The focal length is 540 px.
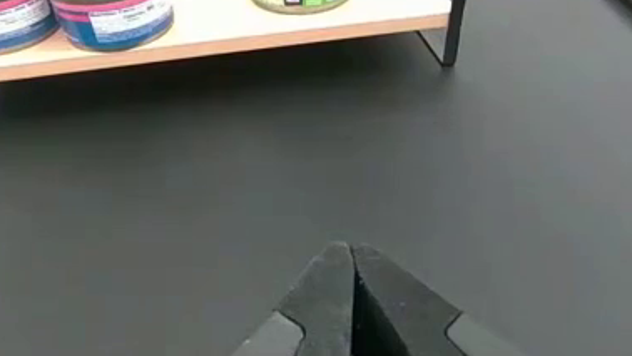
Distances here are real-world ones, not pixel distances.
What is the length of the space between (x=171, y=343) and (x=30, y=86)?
0.282m

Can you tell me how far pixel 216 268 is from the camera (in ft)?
0.962

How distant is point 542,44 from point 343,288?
1.428 feet

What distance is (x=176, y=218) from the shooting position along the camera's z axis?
1.052 feet

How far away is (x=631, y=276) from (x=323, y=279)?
0.256m

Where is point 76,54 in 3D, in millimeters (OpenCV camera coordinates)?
(-166, -86, 370)

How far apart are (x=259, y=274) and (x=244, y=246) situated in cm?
2.2

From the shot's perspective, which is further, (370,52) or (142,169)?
(370,52)

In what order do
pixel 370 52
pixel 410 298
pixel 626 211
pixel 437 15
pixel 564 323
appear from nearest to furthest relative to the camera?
pixel 410 298, pixel 564 323, pixel 626 211, pixel 437 15, pixel 370 52

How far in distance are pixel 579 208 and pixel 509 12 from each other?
0.249 metres

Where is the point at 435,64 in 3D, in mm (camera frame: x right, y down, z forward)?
(96, -91, 440)

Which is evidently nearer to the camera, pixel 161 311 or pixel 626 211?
pixel 161 311

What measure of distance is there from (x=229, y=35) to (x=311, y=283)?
0.329m

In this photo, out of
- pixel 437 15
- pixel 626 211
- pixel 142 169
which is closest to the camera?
pixel 626 211

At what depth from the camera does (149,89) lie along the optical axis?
0.425 m

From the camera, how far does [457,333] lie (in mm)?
69

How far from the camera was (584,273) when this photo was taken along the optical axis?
28.5cm

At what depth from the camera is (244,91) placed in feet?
1.375

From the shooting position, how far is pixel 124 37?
0.367 metres

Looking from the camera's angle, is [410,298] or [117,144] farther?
[117,144]

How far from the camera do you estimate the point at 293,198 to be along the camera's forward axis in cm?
33.2

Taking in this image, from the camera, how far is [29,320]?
270 mm

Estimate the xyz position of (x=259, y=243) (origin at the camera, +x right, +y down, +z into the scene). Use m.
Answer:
(-0.031, 0.036, 0.305)
